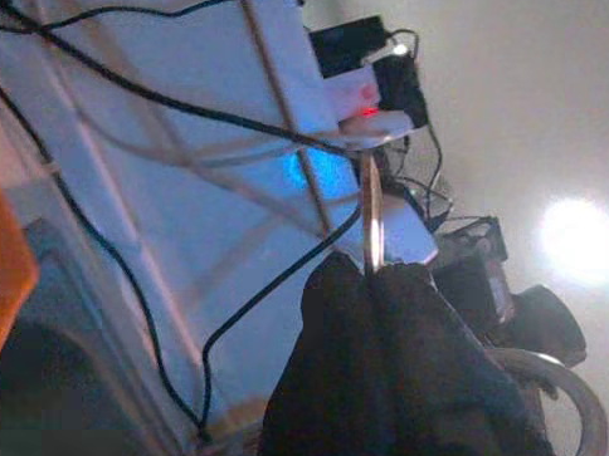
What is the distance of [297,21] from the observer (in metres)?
0.410

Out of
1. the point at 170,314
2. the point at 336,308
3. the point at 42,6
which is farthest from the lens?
the point at 170,314

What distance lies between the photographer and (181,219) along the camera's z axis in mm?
456

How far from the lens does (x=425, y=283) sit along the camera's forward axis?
0.271ft

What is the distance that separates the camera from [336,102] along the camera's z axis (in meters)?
0.451

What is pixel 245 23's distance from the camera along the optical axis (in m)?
0.405

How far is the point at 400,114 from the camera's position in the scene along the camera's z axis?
0.482 metres

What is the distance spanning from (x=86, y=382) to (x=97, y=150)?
18.4cm

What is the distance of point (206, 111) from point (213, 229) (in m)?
0.104

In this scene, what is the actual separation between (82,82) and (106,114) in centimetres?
2.9

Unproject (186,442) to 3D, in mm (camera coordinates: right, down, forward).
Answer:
(-104, 190, 446)

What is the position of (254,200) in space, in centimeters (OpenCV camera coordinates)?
(-4.3, -2.4, 45.2)

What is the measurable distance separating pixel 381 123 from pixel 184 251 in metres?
0.213

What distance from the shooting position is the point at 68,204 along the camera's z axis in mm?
388

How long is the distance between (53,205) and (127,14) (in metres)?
0.154

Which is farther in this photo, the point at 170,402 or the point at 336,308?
the point at 170,402

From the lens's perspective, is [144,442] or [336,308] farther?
[144,442]

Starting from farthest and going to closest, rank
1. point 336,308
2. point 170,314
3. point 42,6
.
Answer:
point 170,314, point 42,6, point 336,308

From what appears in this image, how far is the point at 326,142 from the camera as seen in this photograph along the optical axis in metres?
0.434

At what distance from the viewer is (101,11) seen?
0.387 meters

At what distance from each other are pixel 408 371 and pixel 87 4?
1.355 feet

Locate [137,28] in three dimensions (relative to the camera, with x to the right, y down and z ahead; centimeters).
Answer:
(-12.6, -15.2, 39.9)
